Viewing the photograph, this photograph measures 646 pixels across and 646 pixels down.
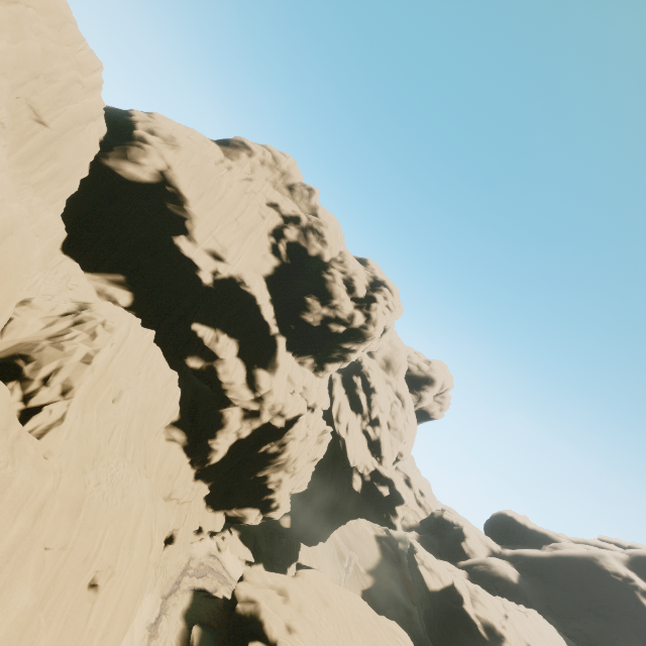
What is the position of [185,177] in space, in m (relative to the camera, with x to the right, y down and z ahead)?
(-12.95, -13.71, 30.36)

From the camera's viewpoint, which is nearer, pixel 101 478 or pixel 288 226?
pixel 101 478

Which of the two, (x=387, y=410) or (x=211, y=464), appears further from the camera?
(x=387, y=410)

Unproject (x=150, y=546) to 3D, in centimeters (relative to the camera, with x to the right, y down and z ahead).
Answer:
(-860, 1117, 1614)

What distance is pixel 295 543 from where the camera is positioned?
52312mm

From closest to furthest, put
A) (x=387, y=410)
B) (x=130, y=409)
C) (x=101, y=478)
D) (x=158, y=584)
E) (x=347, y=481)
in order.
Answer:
(x=101, y=478) → (x=130, y=409) → (x=158, y=584) → (x=347, y=481) → (x=387, y=410)

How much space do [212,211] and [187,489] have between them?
86.1ft

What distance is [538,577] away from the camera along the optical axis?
72188mm

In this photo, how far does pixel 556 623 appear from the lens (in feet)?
201

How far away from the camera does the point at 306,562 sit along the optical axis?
53.1m

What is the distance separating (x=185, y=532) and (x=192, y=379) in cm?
1420

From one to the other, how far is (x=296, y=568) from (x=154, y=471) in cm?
3885

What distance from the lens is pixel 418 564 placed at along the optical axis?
179 feet

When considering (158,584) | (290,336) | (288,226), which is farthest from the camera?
(288,226)

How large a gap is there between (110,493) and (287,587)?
21269 millimetres

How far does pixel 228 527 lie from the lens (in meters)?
40.8

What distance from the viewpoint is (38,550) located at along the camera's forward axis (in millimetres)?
10312

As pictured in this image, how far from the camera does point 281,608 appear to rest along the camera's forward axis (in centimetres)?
2592

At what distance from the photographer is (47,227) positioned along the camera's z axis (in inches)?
854

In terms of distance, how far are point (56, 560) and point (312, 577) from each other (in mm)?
26153

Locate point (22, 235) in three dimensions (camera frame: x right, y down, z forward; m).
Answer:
(-13.98, -4.07, 15.04)

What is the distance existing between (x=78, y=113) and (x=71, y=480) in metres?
25.3

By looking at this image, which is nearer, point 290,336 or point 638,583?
point 290,336
